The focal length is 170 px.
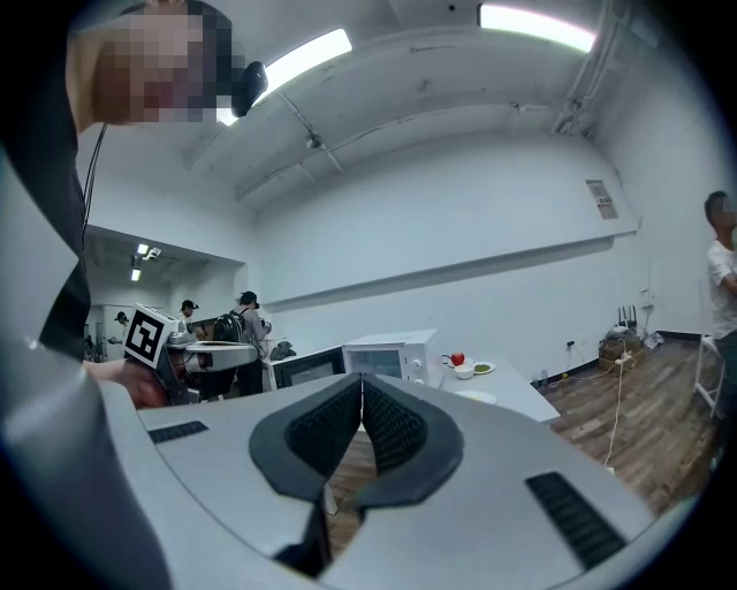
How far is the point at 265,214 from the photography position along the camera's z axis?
8.427 ft

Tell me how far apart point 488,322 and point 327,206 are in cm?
233.1

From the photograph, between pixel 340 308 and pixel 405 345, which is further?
pixel 340 308

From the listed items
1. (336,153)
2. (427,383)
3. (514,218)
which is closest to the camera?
(427,383)

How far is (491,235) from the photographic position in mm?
1476

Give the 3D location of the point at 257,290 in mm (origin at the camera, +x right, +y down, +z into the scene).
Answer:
(-1663, 7, 2413)

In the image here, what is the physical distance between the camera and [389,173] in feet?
6.193

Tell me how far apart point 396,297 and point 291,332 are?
1.549 meters

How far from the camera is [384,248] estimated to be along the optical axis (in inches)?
72.31

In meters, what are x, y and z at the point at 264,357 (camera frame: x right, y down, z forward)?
(-1.235, 0.815, 1.862)

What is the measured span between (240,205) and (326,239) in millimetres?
1701

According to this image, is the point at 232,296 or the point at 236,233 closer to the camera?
the point at 236,233

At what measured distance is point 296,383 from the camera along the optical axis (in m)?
0.639

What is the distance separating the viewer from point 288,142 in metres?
1.668

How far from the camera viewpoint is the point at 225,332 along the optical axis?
151.3 centimetres

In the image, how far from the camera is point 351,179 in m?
2.055

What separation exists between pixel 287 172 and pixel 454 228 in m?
2.264

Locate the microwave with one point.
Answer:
[389,355]
